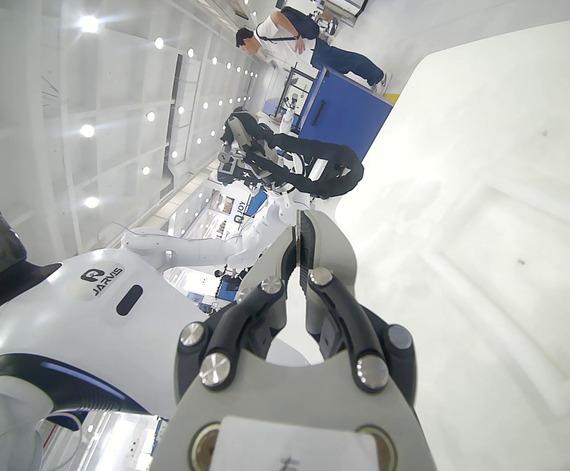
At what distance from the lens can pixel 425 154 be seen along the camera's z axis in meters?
0.472

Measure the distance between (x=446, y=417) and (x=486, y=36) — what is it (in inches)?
71.21

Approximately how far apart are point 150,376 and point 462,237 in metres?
0.574

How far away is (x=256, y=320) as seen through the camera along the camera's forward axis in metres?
0.079

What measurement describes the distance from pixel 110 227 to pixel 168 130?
2.467 metres

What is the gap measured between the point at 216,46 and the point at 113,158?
360.9 centimetres

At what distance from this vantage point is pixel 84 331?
0.314 metres

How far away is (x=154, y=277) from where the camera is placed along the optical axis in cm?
47.3

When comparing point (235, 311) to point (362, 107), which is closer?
point (235, 311)

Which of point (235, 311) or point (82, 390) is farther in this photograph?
point (82, 390)

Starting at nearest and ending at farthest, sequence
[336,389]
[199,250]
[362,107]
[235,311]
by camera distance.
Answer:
[336,389]
[235,311]
[199,250]
[362,107]

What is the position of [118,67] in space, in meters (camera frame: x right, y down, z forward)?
(-2.541, -2.463, 3.101)

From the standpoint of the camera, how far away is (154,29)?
11.028ft

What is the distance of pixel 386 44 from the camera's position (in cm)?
252.4

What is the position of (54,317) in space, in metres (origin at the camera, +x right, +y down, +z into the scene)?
(-0.348, 0.139, 0.301)

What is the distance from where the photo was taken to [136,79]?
3493mm

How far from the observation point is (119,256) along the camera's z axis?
1.437 ft

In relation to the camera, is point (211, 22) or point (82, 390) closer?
point (82, 390)

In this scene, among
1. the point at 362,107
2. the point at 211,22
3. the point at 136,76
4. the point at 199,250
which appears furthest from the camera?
the point at 211,22

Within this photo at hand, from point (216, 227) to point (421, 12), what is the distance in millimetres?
5416

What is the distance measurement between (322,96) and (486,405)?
4.204 feet

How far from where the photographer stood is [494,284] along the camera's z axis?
26.1cm

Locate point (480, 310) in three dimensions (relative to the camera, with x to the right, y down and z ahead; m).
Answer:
(0.259, 0.110, 0.264)
